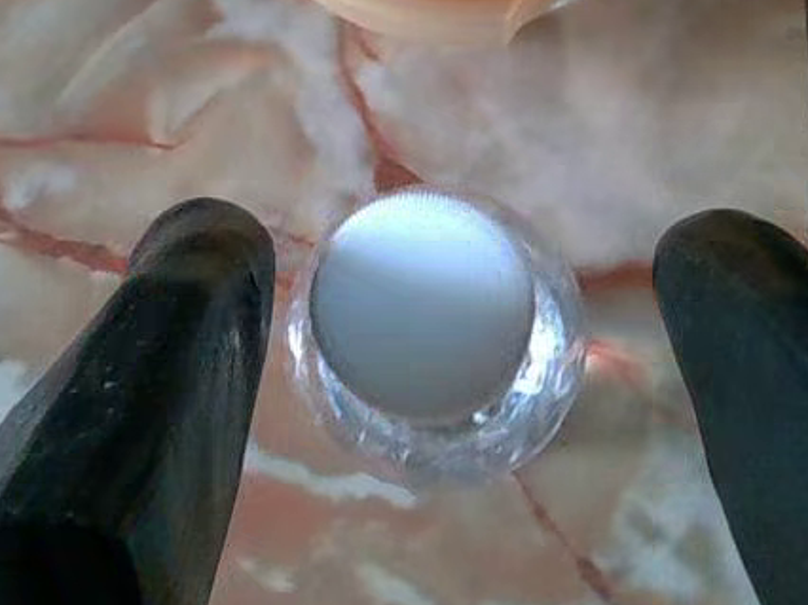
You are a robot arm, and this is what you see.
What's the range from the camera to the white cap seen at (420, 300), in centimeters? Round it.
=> The depth is 10 centimeters.
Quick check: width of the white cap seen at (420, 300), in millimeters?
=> That'd be about 30 millimeters.
